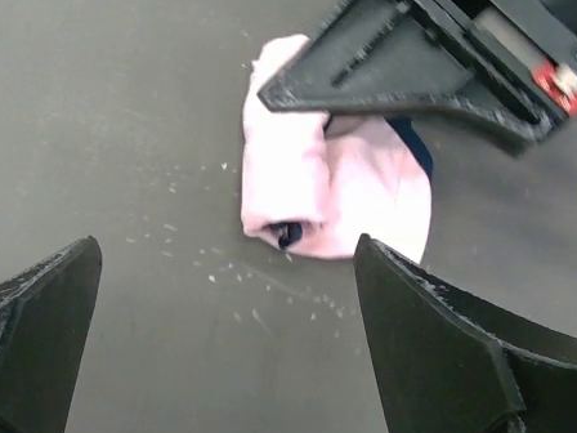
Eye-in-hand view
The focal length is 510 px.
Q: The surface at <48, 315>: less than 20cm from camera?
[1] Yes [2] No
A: 1
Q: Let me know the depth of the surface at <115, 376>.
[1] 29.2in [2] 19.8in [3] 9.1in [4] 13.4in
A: 3
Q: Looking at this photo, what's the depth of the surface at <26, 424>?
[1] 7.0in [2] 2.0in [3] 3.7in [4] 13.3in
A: 3
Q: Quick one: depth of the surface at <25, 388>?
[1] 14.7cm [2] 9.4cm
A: 2
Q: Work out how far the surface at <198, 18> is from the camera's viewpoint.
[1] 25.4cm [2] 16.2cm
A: 1
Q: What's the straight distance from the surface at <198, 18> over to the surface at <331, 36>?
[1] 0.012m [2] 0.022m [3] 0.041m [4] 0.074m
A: 4
